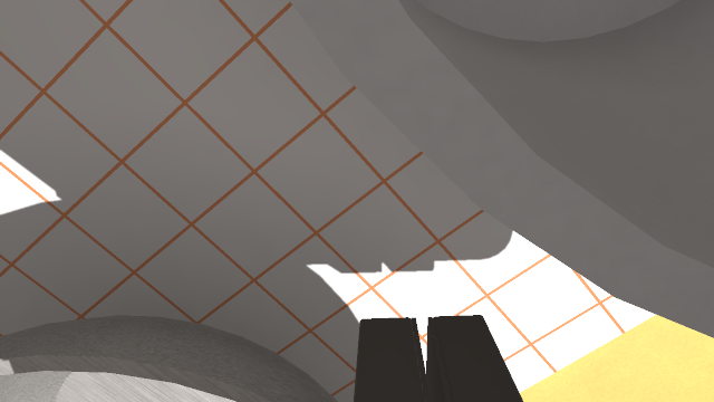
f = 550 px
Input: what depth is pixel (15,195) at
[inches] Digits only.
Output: 4.4
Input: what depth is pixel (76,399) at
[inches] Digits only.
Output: 5.1
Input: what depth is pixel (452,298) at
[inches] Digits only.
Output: 4.9
